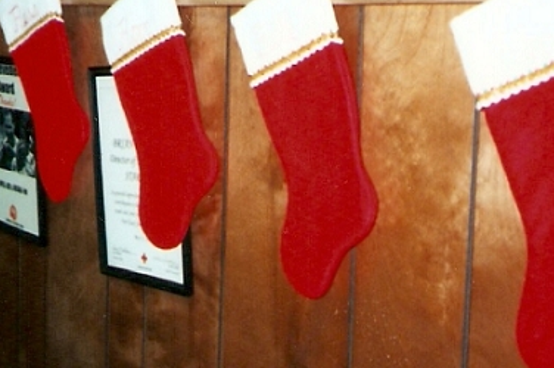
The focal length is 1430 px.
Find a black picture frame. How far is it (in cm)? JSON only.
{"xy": [124, 202], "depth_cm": 191.2}
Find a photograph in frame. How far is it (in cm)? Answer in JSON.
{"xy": [8, 150], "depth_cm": 217.7}
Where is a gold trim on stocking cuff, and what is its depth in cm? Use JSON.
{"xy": [548, 72], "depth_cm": 135.3}
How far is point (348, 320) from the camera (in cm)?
162.6
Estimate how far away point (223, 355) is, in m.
1.804
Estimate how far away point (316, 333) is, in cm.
166.9
